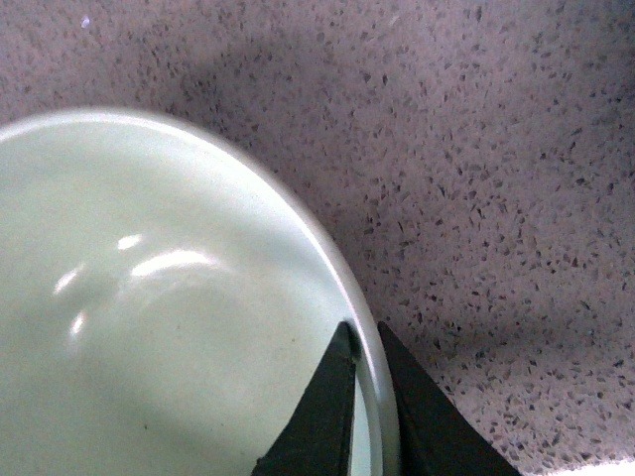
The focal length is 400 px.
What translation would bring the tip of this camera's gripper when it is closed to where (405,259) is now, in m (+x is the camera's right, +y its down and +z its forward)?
(0.019, -0.017, 0.020)

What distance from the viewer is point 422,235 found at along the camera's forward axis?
0.120m

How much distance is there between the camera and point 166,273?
5.19 inches

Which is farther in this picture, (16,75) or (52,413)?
(16,75)

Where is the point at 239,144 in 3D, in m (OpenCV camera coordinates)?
(-0.026, -0.033, 0.132)

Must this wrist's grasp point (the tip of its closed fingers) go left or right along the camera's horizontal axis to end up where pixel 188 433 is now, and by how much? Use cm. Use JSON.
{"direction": "left", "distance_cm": 5.0}

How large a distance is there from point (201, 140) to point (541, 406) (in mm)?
115

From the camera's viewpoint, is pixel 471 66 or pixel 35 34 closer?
pixel 471 66

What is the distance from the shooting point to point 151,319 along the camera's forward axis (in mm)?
133

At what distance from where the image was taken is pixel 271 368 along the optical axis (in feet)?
0.406

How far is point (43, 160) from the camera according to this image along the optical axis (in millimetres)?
102

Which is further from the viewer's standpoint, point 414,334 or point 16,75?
point 16,75

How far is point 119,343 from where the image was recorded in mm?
135

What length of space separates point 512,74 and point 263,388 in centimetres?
12.3

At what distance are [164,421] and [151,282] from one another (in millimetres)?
47

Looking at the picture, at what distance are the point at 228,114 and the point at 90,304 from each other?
81 mm

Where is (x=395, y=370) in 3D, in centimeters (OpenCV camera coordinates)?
(1.5, 2.5, 7.8)

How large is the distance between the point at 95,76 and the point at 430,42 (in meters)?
0.119

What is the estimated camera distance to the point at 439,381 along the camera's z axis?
0.382ft

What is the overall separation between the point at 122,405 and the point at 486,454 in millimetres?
120

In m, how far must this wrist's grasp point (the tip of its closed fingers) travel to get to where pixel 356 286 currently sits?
0.023

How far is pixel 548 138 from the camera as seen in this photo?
115 millimetres

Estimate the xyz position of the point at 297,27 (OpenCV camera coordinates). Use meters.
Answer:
(-0.007, -0.072, 0.131)

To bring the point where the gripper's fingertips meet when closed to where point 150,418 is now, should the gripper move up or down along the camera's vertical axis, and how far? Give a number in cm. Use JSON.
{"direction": "down", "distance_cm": 3.7}

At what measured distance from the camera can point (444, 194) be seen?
0.119 meters
